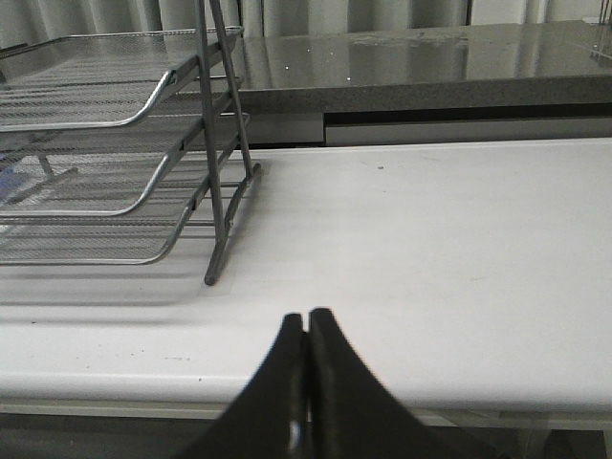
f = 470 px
[INFO] depth at point (258, 185) (inches): 25
[INFO] deeper of point (199, 312) and point (330, 327): point (199, 312)
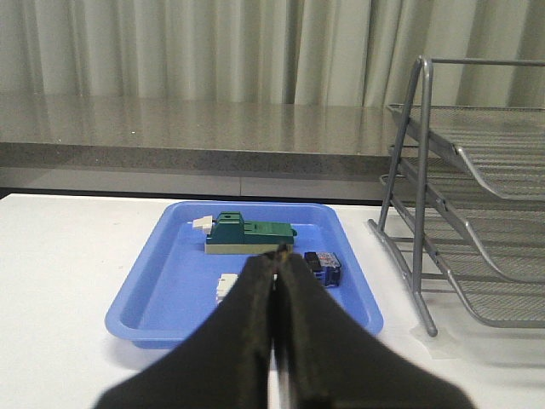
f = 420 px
[INFO] depth at point (120, 14) (inches): 49
[INFO] deeper of point (83, 78) and point (123, 255): point (83, 78)
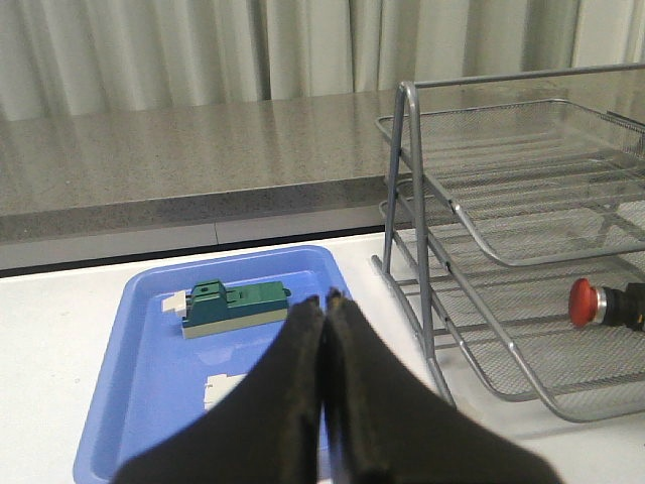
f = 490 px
[INFO] depth at point (379, 352) (inches): 4
[INFO] deeper of point (590, 442) and point (226, 415): point (590, 442)
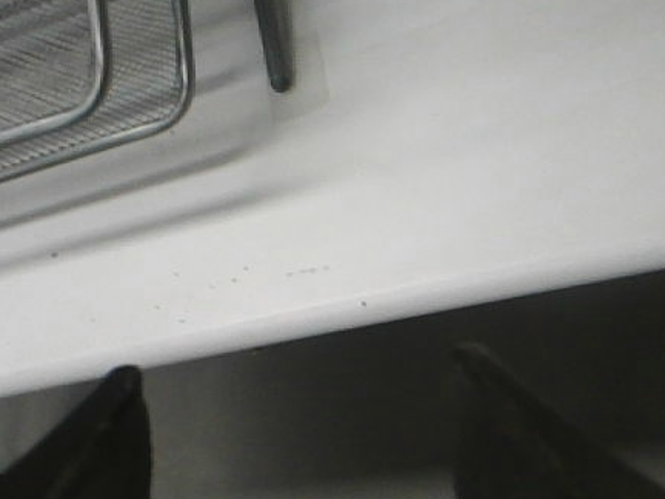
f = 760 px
[INFO] depth at point (59, 270) (inches): 15
[INFO] deeper of point (437, 385) and point (322, 119): point (437, 385)
